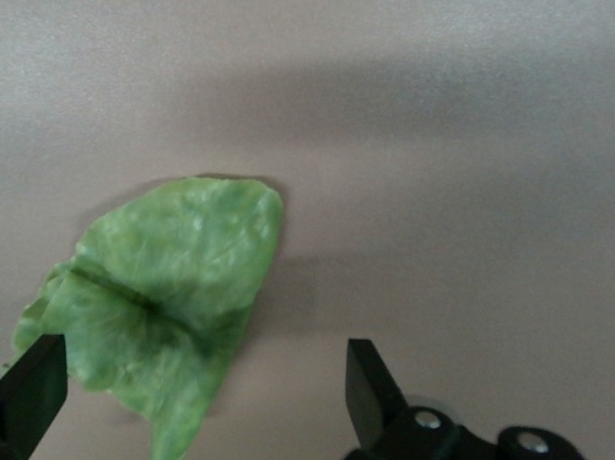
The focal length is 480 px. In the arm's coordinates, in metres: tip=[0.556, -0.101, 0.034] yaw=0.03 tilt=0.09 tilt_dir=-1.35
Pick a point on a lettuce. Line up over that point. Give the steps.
Lettuce: pixel (157, 293)
Where the gripper would land: (209, 332)
Gap right in the picture ≈ -0.021 m
Gap up in the picture ≈ 0.015 m
Picture right, in the arm's axes = (cos(yaw), sin(yaw)) = (cos(0.03), sin(0.03)) = (1.000, 0.030)
Picture up, in the arm's axes = (-sin(yaw), cos(yaw)) = (-0.030, 1.000)
Move = gap right × picture right + gap up × picture up = -0.021 × (1.000, 0.030) + 0.015 × (-0.030, 1.000) = (-0.021, 0.014) m
New position = tip + move = (0.556, -0.101) + (-0.021, 0.014) = (0.535, -0.087) m
Length of the move = √((-0.021)² + 0.014²) = 0.025 m
Lined up already (within 0.02 m)? 0.025 ≥ 0.02, so no
